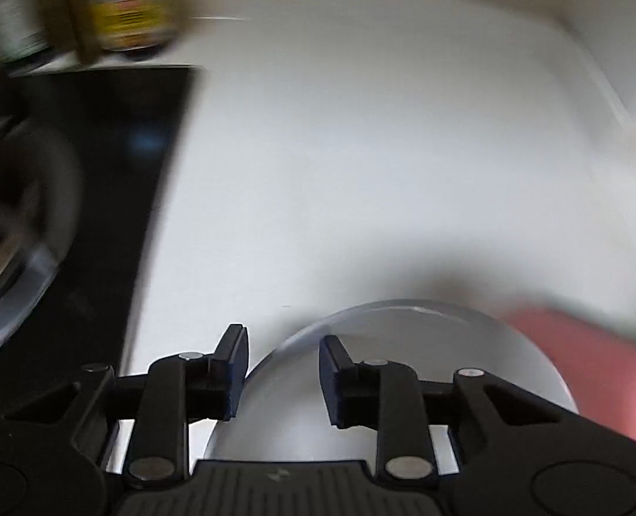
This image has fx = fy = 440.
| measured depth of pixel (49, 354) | 207 millimeters. |
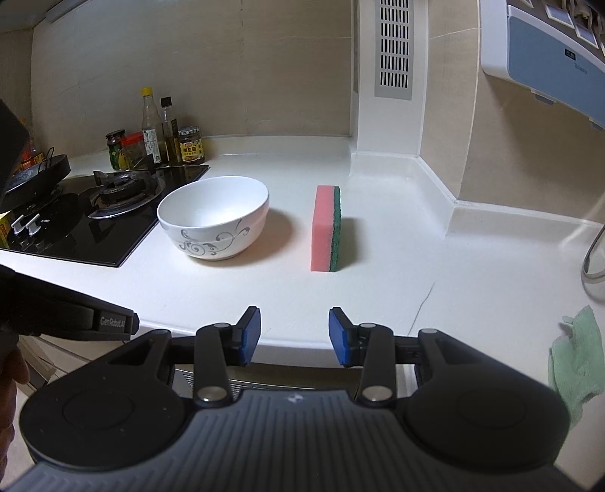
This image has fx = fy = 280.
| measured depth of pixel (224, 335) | 92 millimeters. |
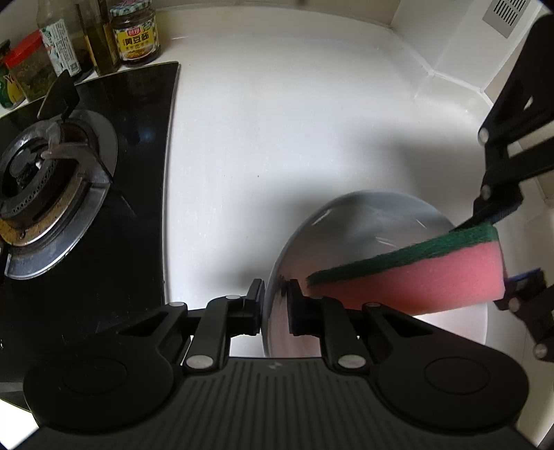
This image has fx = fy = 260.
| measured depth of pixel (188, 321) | 86 millimeters. |
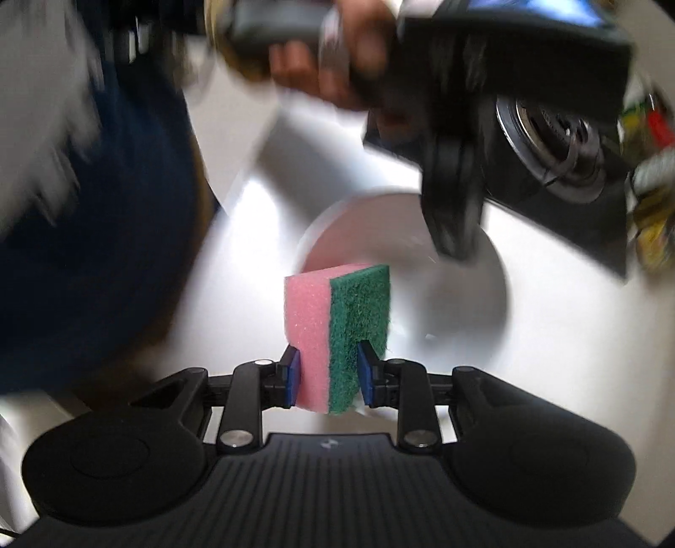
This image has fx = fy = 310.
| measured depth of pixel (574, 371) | 280 millimeters. |
